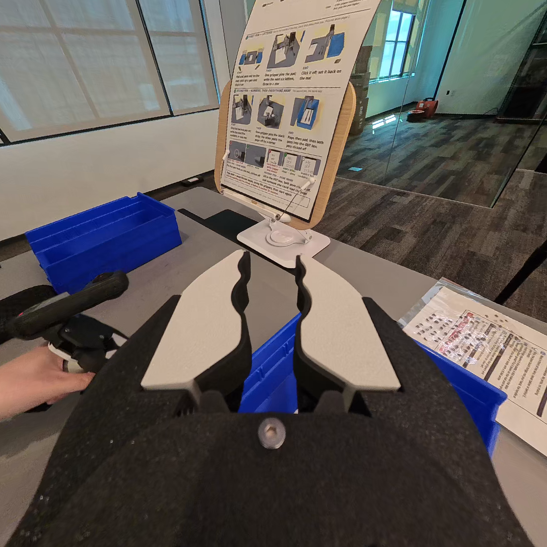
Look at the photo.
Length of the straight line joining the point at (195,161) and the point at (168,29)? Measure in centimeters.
128.0 centimeters.
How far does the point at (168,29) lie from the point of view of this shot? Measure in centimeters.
244.6 centimeters.
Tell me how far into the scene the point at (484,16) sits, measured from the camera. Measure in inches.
164.4 inches.
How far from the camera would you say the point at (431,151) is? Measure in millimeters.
3517 millimeters.
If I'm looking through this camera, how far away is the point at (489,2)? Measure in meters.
4.068 meters.
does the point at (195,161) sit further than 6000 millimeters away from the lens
Nope.
